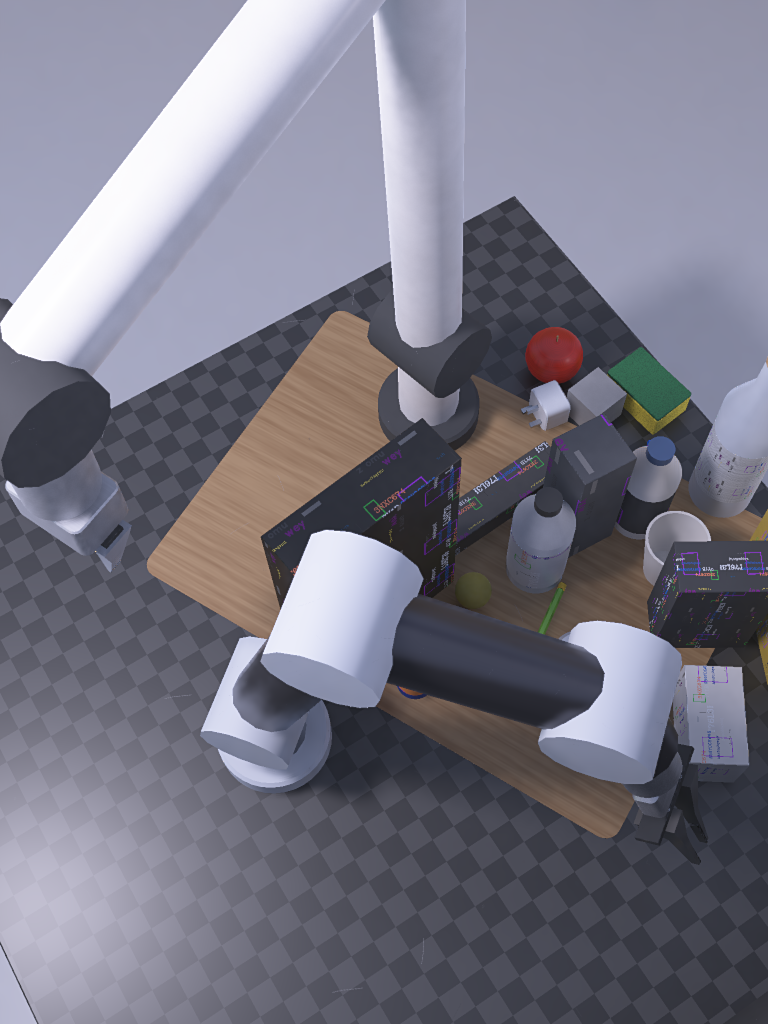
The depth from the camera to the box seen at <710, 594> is 1.28 meters.
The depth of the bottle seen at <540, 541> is 1.34 meters.
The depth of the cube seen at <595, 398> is 1.52 meters.
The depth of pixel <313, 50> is 0.85 meters.
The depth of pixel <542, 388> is 1.53 meters.
